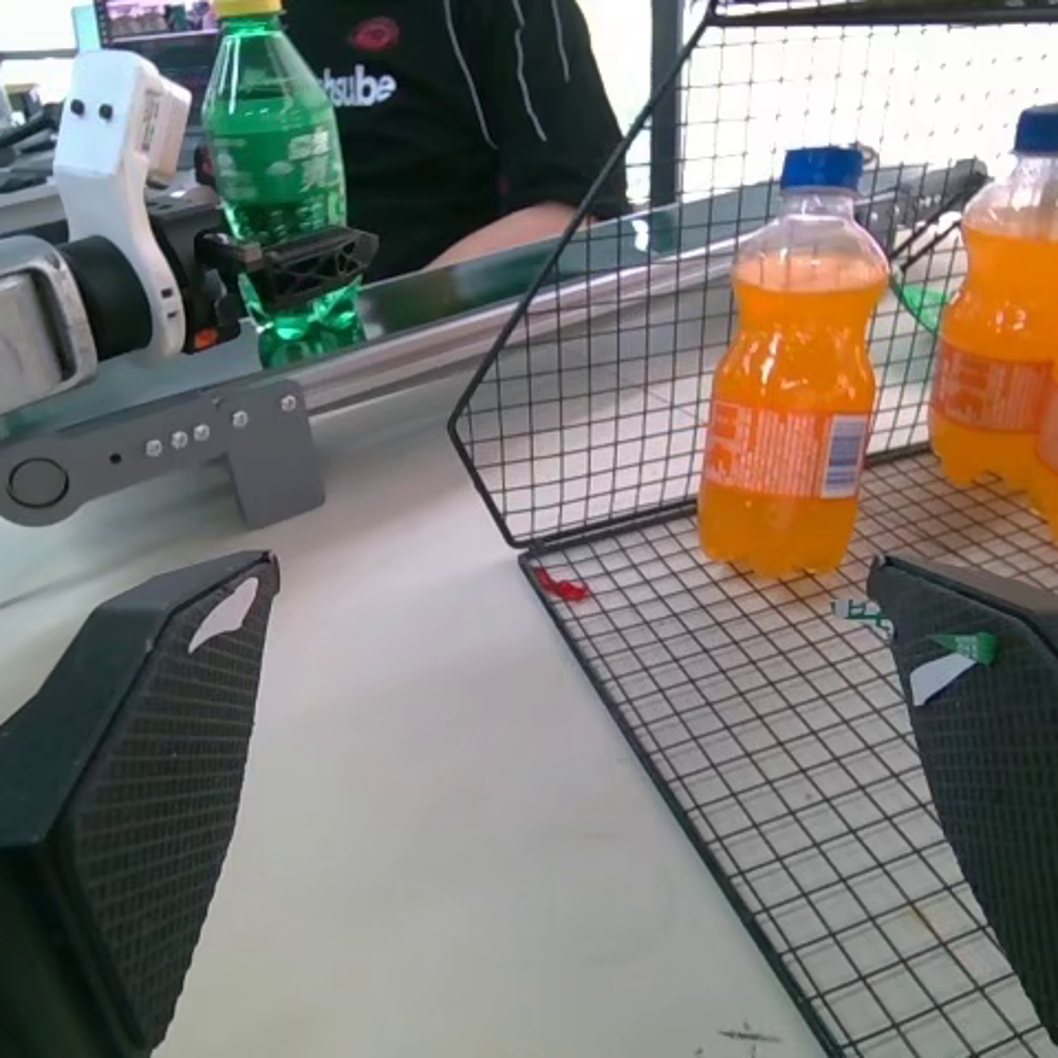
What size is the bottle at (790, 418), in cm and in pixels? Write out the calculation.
Real span ~ 15.6 cm
Opposite edges: (771, 573), (824, 148)
Apparent span = sqrt((824 - 771)**2 + (573 - 148)**2) = 428 px
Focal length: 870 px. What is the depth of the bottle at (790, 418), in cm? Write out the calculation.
Depth = focal length * real span / apparent span = 870 * 15.6 / 428 = 31.7 cm
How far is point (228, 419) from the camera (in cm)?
39.0
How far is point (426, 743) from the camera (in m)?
0.295
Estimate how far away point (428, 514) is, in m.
0.421
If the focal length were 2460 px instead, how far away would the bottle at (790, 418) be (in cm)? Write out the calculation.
Depth = focal length * real span / apparent span = 2460 * 15.6 / 428 = 89.7 cm
